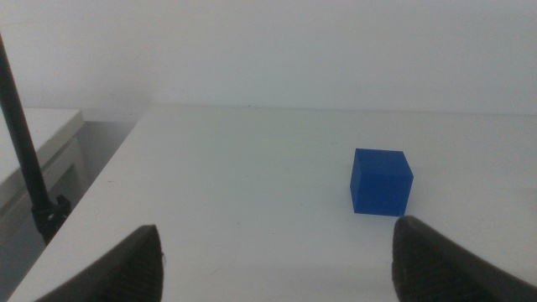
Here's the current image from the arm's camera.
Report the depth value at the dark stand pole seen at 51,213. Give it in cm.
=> 42.2 centimetres
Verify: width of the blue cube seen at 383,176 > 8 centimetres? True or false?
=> false
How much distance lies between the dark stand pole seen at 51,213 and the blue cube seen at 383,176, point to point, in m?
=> 0.356 metres
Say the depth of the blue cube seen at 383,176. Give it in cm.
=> 36.4 centimetres
